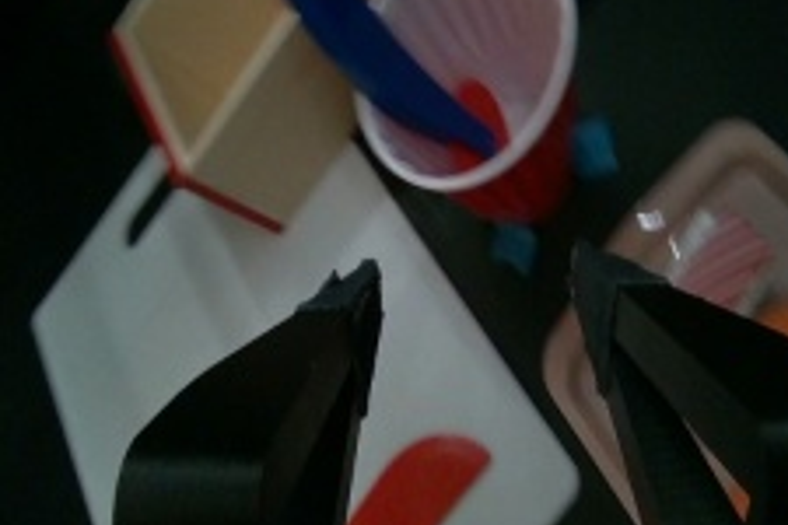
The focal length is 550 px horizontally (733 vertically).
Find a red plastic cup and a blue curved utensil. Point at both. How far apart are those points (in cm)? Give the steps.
Red plastic cup: at (474, 33), depth ~ 28.7 cm
Blue curved utensil: at (334, 12), depth ~ 21.7 cm
Offset in the image plane ~ 5.9 cm
Depth offset = 28.7 - 21.7 = 7.0 cm
Straight-line distance = sqrt(offset in the image plane**2 + depth offset**2) = sqrt(5.9**2 + 7.0**2) = 9.2 cm
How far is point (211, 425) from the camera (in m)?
0.077
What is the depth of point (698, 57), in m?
0.303
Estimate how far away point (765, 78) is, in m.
0.288
